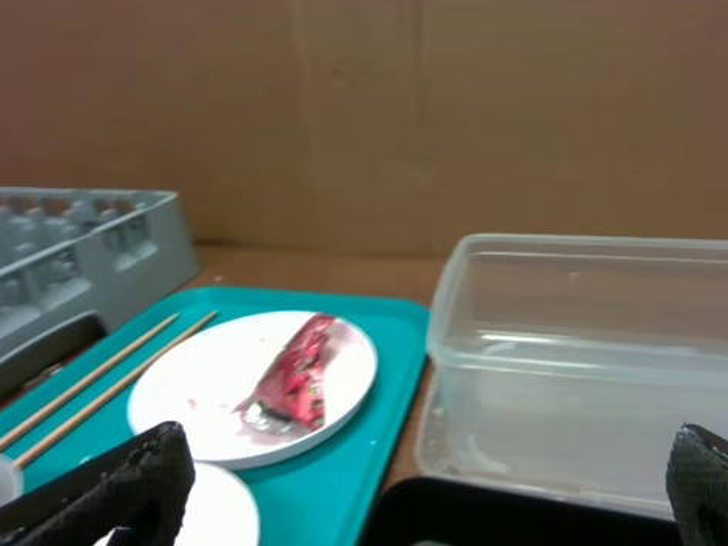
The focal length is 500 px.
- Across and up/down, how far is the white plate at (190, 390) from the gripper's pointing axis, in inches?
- It's 7.6 inches left and 7.3 inches down in the gripper's frame.
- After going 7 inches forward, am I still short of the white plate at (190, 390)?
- yep
